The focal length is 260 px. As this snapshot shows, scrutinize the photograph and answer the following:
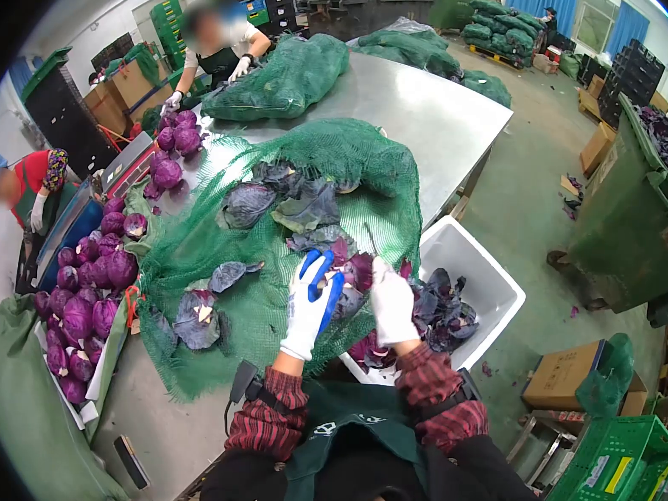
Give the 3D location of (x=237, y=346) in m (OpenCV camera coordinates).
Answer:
(-0.203, 0.194, 0.487)

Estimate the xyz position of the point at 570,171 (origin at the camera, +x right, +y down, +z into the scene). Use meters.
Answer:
(2.335, -0.849, 1.702)

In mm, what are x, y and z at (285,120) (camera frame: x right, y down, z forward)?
(-190, -487, 884)

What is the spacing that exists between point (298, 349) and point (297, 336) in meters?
0.021

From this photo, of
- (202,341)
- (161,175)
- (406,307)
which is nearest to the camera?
(406,307)

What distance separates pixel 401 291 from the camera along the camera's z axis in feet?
1.375

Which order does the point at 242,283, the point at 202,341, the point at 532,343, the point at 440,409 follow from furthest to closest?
the point at 532,343
the point at 242,283
the point at 202,341
the point at 440,409

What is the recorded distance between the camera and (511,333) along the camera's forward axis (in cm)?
115.6

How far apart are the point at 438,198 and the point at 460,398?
0.487 m

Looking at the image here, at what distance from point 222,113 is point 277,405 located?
103.2 centimetres

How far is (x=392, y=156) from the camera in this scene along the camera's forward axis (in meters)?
0.541

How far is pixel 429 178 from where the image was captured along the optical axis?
666 millimetres

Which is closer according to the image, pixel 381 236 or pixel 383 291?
pixel 383 291

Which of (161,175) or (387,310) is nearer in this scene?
(387,310)

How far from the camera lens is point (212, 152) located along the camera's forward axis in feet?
2.891

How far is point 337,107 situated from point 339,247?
2.218ft

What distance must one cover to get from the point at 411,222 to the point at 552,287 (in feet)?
4.732

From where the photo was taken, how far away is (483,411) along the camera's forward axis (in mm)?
295

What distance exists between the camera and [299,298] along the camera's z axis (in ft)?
1.313

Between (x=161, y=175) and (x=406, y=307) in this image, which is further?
(x=161, y=175)

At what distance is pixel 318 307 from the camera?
392 mm

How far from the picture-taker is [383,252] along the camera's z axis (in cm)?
57.7

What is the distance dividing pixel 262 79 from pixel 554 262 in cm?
189.0
